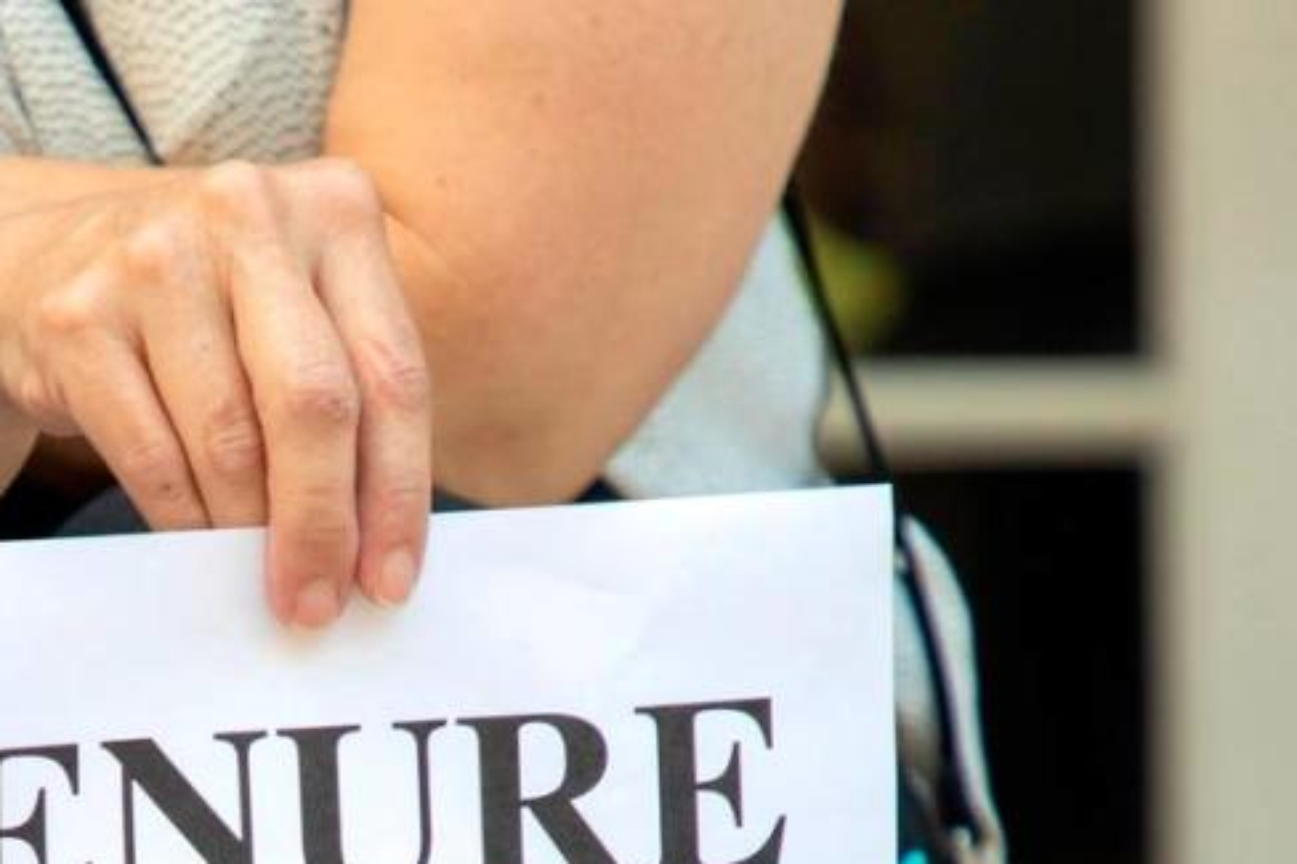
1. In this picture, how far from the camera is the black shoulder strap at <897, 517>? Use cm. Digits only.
106.9
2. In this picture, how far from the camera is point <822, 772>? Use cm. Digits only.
94.9
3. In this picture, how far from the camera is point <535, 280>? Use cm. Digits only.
106.0
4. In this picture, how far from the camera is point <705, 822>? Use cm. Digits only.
94.6
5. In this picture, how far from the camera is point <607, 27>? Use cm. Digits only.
104.9
